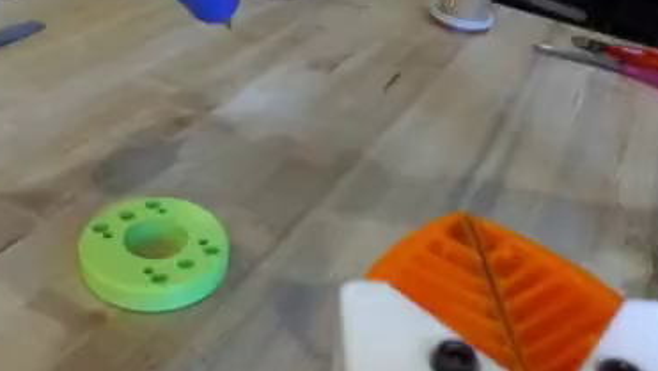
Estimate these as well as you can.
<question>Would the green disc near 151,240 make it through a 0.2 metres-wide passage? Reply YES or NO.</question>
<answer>YES.</answer>
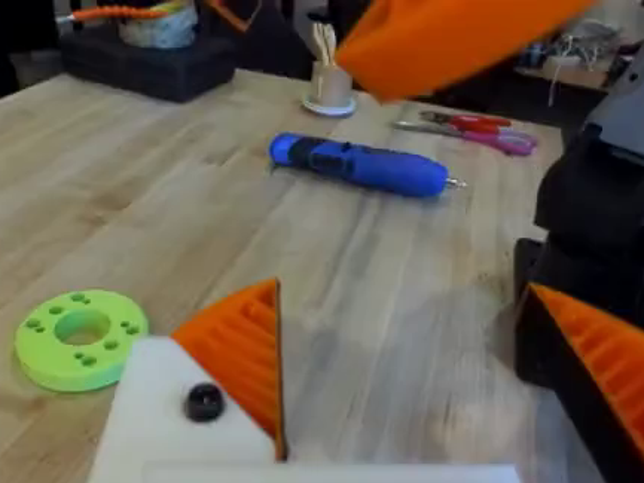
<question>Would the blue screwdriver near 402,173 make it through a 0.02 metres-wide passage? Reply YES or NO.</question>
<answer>NO.</answer>
